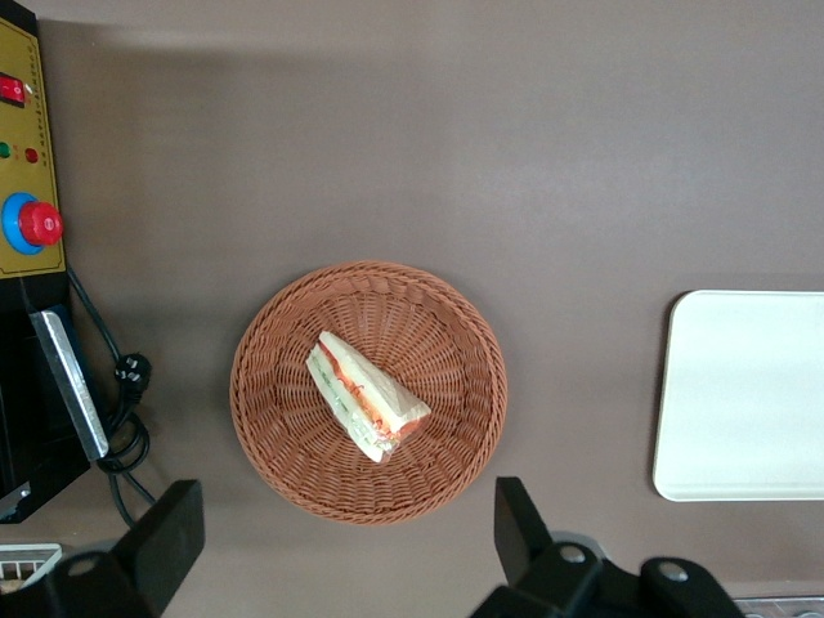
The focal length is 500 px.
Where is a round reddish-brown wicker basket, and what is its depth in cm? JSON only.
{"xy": [285, 439], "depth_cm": 57.3}
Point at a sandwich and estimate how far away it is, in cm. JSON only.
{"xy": [367, 398], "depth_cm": 48.6}
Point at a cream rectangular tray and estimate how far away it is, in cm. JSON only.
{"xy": [747, 393], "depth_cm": 60.7}
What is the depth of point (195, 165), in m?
0.538
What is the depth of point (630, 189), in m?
0.562
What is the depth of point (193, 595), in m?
0.625
